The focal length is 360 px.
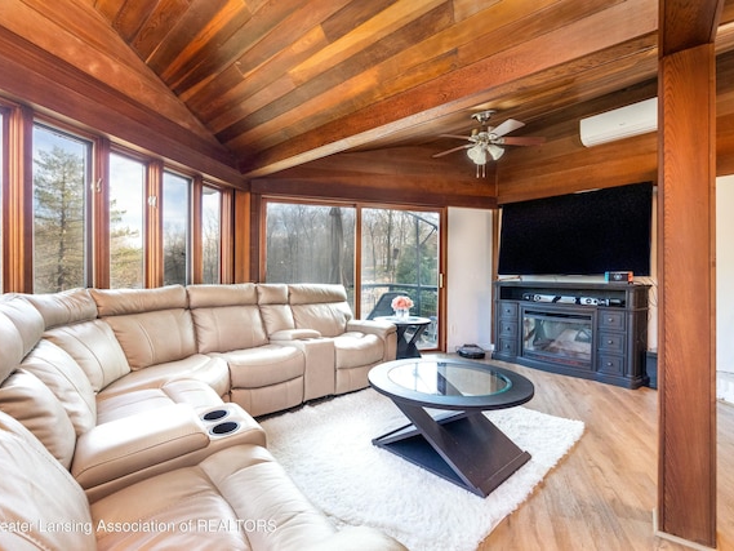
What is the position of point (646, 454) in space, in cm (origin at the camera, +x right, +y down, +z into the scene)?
(186, 119, 245)

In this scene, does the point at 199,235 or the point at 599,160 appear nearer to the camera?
the point at 199,235

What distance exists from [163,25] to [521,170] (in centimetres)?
450

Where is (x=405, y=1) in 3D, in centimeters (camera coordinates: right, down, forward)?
(22, -159, 209)

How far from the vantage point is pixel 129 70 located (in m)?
2.79

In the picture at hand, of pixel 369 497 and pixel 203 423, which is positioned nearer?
pixel 203 423

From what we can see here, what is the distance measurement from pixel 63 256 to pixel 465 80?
305cm

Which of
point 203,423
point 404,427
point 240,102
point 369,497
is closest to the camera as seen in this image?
point 203,423

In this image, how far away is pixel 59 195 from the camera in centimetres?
246

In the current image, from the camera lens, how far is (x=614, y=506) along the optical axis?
192 cm

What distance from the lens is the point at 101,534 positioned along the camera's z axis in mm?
1002

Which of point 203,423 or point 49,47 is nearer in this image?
point 203,423

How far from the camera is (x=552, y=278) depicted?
15.8 ft

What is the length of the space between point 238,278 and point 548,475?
11.6 ft

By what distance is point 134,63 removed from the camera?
2.83m

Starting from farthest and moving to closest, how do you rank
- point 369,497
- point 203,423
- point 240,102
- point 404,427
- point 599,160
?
point 599,160 > point 240,102 > point 404,427 > point 369,497 > point 203,423

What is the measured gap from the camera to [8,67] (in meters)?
1.97

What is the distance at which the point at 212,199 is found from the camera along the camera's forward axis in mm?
4021

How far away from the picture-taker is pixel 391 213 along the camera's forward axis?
200 inches

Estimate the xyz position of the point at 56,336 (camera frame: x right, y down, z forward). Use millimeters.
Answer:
(-1751, 341, 1952)

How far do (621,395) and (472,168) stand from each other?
3.38 metres

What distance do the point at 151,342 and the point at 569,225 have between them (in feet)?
15.3

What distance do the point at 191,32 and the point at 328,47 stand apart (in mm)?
986
